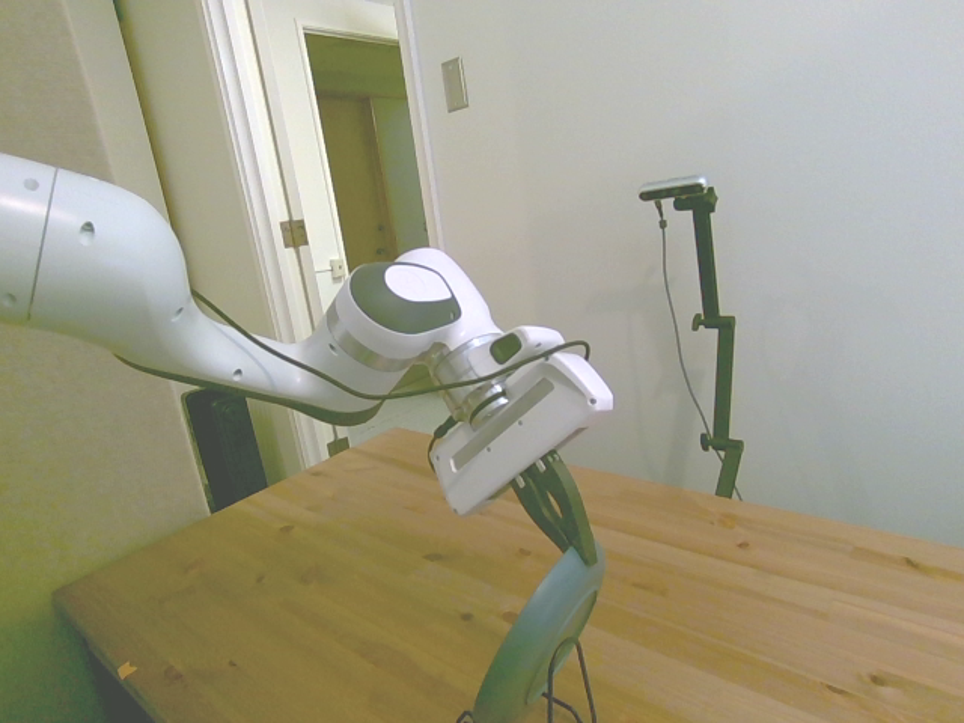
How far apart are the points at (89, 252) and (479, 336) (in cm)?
31.7
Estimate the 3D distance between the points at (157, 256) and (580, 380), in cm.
33.4
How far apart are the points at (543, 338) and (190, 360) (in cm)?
29.7
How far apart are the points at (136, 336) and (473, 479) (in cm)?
31.3
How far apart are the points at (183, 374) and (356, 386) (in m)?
0.145
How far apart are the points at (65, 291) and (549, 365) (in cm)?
35.8
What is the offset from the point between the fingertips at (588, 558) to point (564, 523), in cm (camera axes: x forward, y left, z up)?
0.3, 2.1, 3.0
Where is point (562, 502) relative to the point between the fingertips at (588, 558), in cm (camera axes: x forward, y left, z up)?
0.5, 2.2, 4.8
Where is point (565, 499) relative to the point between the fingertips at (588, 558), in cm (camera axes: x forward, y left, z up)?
0.3, 1.9, 5.1
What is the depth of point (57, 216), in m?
0.362
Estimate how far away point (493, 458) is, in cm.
56.0
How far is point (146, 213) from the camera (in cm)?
40.6
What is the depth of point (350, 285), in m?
0.517
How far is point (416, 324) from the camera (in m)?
0.516
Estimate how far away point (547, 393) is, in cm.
52.6
